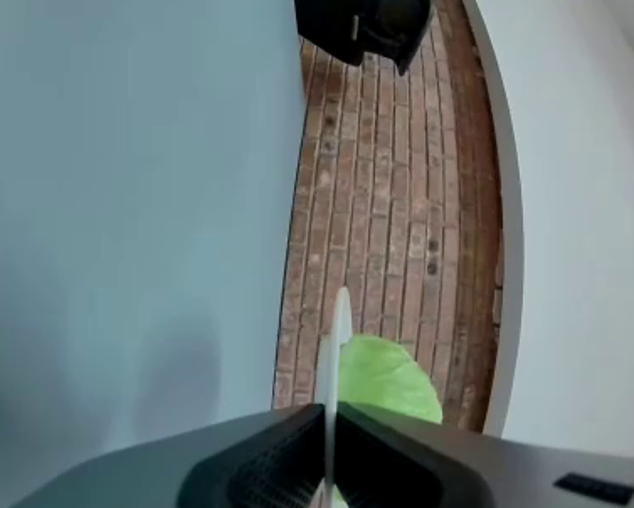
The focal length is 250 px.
the depth at the spot at pixel (402, 71), in mm?
636 mm
Is the camera more than 2000 mm away from the spot at pixel (357, 192)? True or false?
false
nearer the camera? the spot at pixel (488, 407) or the spot at pixel (229, 160)
the spot at pixel (229, 160)
Work out how far the spot at pixel (466, 317) is from the camera's viewpoint. [mm]
668 mm
Which is farther out, the spot at pixel (285, 375) or the spot at pixel (211, 404)?
the spot at pixel (285, 375)
